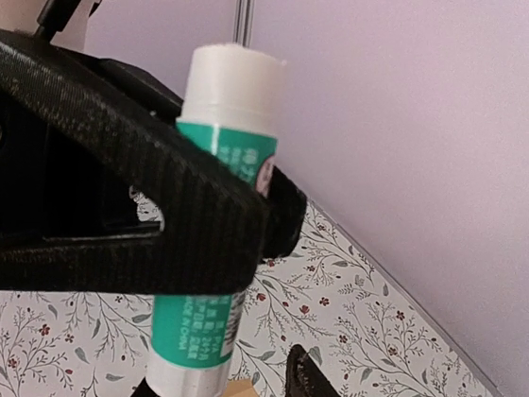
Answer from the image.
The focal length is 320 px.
To reach the floral cloth at pixel <61, 356>, the hand has to go left.
Depth-wise, along the approach, the floral cloth at pixel <61, 356> lies in front of the fingers by 18.9 cm.
The range from the camera to the glue stick at pixel <233, 85> is 5.0 cm.
